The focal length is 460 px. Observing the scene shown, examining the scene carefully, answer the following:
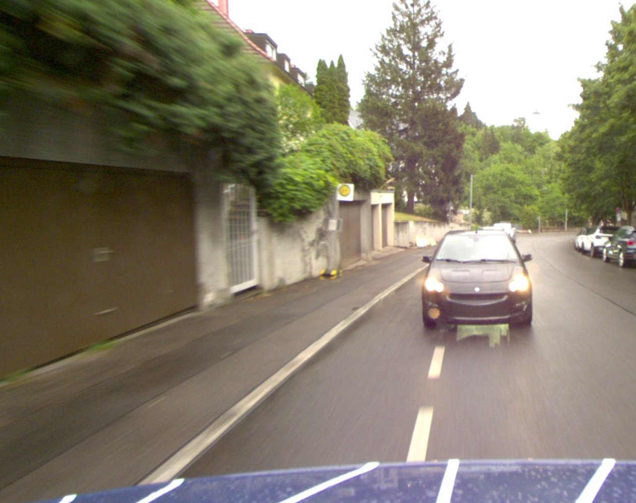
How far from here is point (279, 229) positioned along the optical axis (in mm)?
10911

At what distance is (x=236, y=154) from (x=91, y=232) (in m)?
2.06

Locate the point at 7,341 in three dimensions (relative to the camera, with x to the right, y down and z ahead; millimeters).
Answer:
(-2731, 824, 5419)

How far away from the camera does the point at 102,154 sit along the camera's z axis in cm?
630

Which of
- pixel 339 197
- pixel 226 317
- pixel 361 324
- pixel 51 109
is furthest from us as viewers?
pixel 339 197

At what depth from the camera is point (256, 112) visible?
23.8 feet

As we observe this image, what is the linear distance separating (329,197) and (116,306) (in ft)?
21.9

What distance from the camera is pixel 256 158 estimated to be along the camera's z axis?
7658 millimetres

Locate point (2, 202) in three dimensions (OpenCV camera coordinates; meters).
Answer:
(-2.77, -0.48, 5.35)

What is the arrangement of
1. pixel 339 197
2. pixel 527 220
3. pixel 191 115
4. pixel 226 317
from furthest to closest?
1. pixel 527 220
2. pixel 339 197
3. pixel 226 317
4. pixel 191 115

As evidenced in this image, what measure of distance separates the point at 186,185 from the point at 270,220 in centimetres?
279

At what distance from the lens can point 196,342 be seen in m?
7.03

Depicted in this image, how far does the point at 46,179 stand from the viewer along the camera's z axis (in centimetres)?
573

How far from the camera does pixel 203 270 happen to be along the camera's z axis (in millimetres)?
8208

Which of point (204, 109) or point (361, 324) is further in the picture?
point (361, 324)

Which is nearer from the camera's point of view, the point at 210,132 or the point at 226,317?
the point at 210,132

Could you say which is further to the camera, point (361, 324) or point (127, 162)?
point (361, 324)

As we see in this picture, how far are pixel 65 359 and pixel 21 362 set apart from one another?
1.52ft

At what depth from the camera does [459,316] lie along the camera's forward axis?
647 cm

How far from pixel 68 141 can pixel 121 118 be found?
3.14ft

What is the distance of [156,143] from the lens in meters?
5.74

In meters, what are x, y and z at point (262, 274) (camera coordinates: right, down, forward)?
(-0.98, 0.45, 10.17)

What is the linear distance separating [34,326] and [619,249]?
660 inches
